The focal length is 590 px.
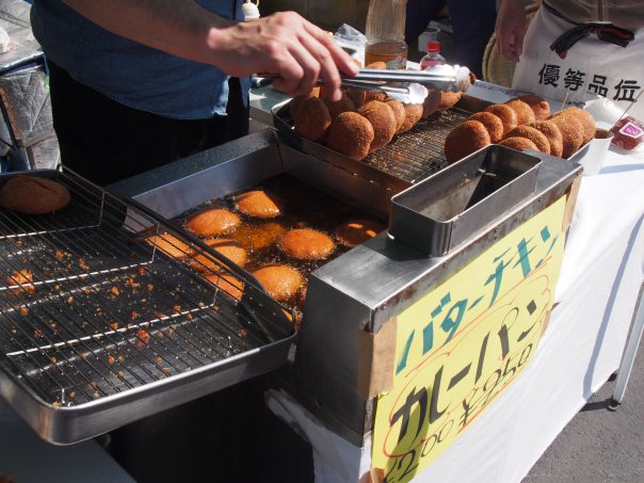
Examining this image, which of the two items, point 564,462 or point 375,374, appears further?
point 564,462

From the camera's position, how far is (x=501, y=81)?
422 centimetres

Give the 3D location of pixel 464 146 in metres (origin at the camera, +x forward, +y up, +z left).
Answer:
(2.03, 0.33, -0.49)

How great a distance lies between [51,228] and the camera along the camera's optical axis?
158 cm

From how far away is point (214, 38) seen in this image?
4.32 feet

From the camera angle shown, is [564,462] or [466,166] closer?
[466,166]

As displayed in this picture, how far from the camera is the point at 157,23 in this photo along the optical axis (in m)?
1.34

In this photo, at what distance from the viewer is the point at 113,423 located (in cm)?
102

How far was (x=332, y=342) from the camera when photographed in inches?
48.0

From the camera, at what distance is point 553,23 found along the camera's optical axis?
3262 mm

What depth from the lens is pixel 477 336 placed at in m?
1.52

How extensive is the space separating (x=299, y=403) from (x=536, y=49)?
2632 millimetres

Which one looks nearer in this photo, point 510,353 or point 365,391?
point 365,391

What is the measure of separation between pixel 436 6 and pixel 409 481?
4933mm

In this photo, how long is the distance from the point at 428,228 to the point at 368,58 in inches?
74.0

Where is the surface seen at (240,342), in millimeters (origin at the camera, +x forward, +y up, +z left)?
(1247, -213, 172)

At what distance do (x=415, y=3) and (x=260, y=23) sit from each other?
15.1ft

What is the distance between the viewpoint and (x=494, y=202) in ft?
4.47

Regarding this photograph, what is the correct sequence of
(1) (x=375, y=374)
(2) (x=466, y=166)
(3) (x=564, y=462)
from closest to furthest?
1. (1) (x=375, y=374)
2. (2) (x=466, y=166)
3. (3) (x=564, y=462)

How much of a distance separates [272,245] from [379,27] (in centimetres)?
200

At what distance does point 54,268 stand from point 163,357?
418mm

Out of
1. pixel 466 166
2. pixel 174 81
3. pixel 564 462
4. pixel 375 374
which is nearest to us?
pixel 375 374

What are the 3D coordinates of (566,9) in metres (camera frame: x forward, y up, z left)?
(3.26, 1.28, -1.35)
